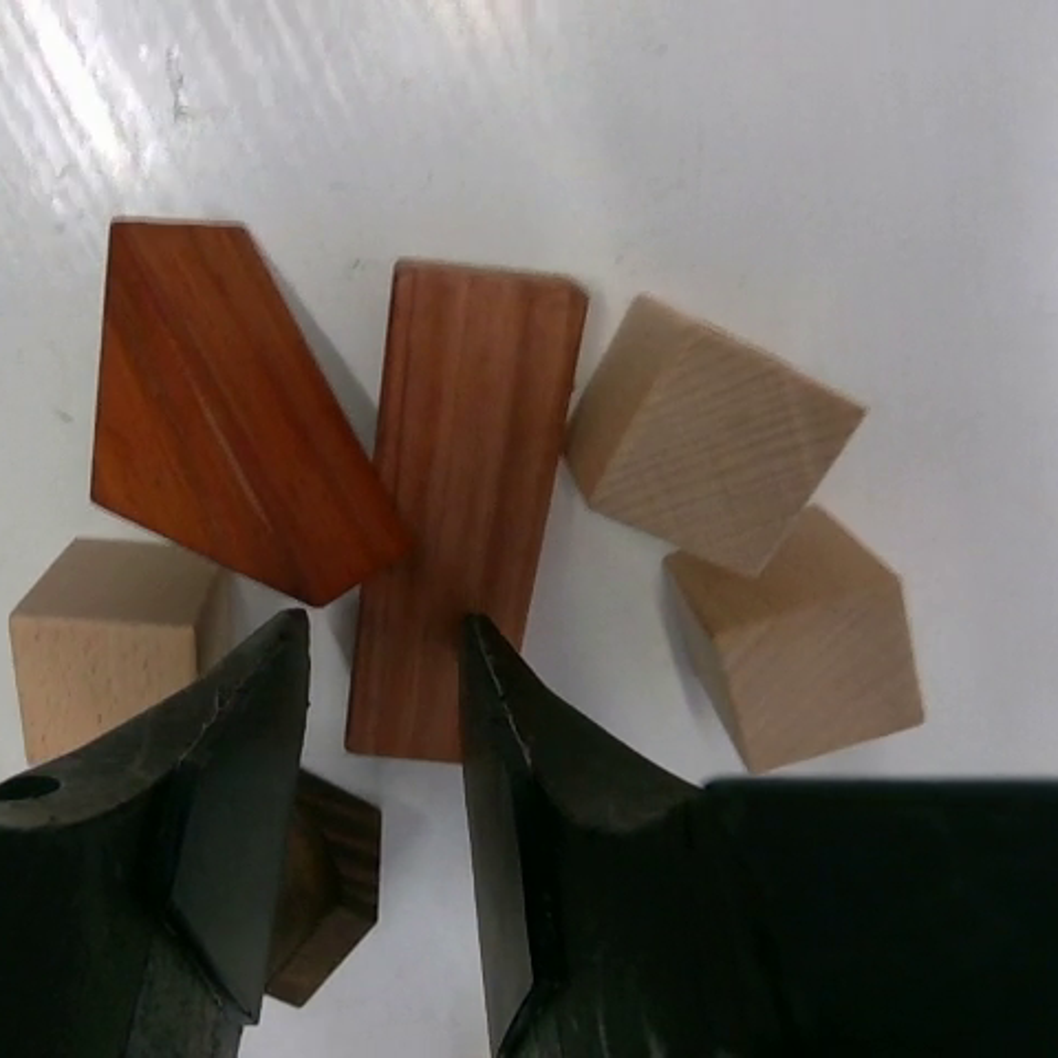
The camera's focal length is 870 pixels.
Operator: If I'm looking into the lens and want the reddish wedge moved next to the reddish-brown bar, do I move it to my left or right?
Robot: left
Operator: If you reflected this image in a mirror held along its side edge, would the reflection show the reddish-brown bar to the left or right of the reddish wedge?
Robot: left
